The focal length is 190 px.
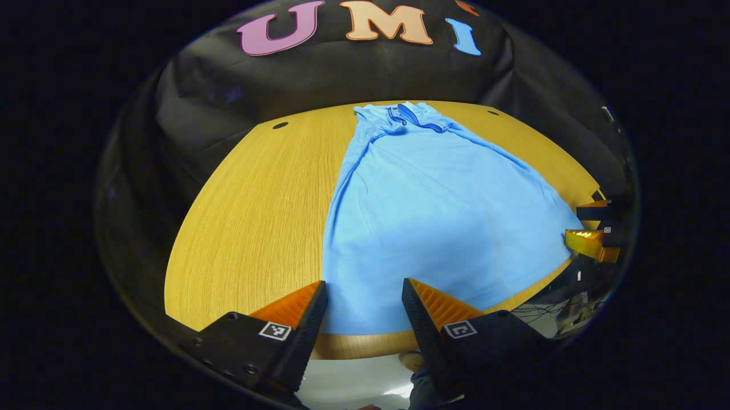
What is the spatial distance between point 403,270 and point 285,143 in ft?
1.27

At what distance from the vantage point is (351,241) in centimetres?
17.6

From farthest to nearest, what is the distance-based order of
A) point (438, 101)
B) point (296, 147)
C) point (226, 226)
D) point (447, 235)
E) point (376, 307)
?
1. point (438, 101)
2. point (296, 147)
3. point (226, 226)
4. point (447, 235)
5. point (376, 307)

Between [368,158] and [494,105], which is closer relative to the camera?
[368,158]

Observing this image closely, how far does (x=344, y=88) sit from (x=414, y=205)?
607 mm

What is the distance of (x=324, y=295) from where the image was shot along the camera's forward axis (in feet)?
0.42

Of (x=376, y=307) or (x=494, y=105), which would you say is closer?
(x=376, y=307)

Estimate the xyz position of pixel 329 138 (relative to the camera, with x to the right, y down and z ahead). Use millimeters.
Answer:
(-74, -169, 354)

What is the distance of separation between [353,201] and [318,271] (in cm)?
10.1

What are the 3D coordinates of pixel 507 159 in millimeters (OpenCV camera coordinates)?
(267, -105, 253)

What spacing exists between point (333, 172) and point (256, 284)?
19.8cm

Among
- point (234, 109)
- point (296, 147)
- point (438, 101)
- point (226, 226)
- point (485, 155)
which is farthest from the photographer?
point (438, 101)

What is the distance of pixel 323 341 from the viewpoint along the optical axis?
10.7 centimetres

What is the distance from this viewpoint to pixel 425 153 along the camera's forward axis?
0.28 metres

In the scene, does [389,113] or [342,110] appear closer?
[389,113]

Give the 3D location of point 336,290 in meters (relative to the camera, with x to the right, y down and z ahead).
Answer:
(-0.024, 0.080, 0.141)

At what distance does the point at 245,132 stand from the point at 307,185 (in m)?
0.58

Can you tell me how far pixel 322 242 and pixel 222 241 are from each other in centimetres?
14.4

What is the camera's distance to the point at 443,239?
16.4 centimetres

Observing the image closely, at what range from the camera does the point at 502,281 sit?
0.395 ft

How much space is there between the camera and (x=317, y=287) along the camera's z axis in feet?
0.42

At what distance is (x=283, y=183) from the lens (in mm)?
257

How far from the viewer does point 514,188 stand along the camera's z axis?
0.662ft
